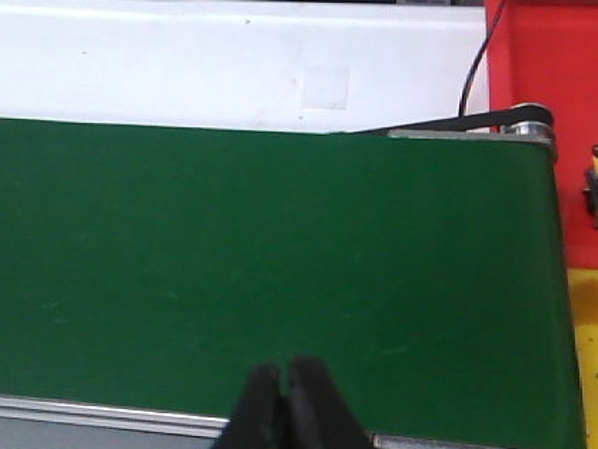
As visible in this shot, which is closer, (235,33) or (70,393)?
(70,393)

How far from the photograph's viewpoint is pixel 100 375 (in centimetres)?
28.1

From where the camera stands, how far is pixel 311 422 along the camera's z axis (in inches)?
3.55

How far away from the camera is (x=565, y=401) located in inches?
10.41

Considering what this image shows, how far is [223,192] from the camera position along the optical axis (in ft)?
1.091

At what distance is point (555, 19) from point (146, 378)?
37.6 cm

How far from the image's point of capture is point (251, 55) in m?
0.493

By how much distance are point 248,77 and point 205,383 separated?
261 mm

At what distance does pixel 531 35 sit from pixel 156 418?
1.184 feet

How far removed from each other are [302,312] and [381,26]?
280 mm

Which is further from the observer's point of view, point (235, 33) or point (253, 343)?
point (235, 33)

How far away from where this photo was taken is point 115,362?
284 millimetres

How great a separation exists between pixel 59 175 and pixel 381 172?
0.516 ft

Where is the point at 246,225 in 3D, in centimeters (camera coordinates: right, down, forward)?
(-2.4, 0.0, 32.1)

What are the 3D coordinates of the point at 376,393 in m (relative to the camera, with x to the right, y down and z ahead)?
(0.030, 0.065, 0.270)

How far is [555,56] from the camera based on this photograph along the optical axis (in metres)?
0.470

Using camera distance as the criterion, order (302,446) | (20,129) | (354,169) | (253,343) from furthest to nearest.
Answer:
(20,129), (354,169), (253,343), (302,446)

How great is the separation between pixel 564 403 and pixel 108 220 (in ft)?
0.683

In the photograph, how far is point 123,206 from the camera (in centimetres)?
33.1

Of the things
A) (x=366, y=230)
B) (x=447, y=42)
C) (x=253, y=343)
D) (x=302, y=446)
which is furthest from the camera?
(x=447, y=42)

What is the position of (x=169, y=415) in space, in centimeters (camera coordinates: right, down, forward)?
(-5.0, 7.4, 27.2)

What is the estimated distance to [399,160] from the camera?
337mm

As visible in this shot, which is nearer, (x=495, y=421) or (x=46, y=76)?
(x=495, y=421)
